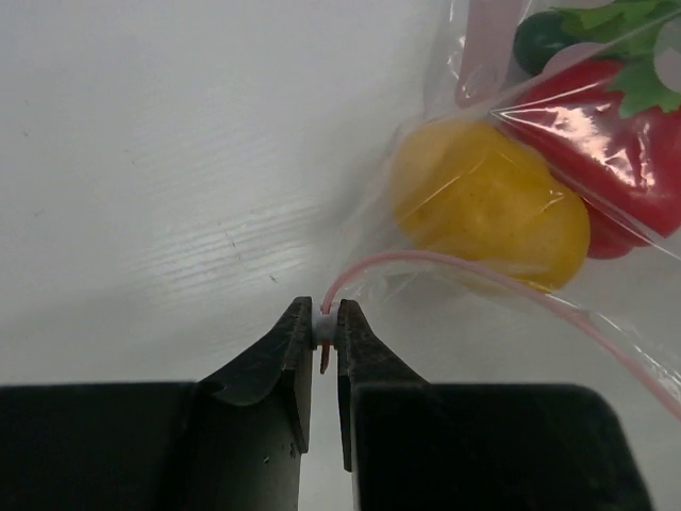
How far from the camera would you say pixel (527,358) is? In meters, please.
About 0.238 m

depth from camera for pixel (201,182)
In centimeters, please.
About 23.1 cm

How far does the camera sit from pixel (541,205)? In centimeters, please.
About 16.1 cm

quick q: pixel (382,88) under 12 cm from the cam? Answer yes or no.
No

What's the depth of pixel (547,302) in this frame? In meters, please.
About 0.232 m

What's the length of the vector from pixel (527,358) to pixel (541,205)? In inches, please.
About 4.4 in

